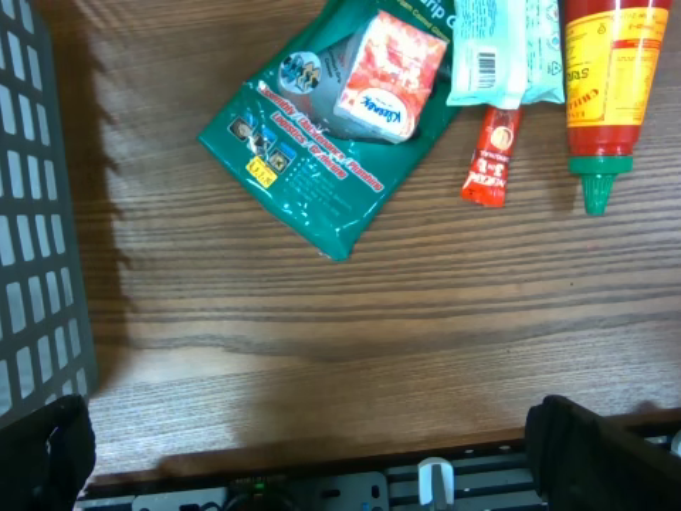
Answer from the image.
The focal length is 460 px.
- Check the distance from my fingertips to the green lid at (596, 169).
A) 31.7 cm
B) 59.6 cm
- A
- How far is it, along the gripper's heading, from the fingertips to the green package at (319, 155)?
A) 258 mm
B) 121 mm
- A
